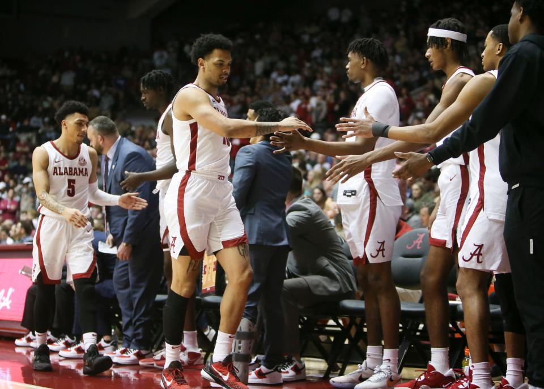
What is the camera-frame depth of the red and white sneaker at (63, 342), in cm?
694.1
